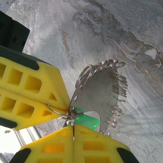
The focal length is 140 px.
Can you tell how far the spot at pixel <130, 60> is from the camera, in metres?
0.28 metres

depth from camera for the spot at pixel <62, 14>
Measure in metres.
0.39 metres

Which one is closer to the lens, the spot at pixel <27, 116> or the spot at pixel <93, 43>, in this image?
the spot at pixel <27, 116>

Depth reading at the spot at pixel <95, 36>, in metres?
0.33 metres

I want to know how far the spot at pixel <157, 86> is from the camera. Measure in metres.
0.25 metres

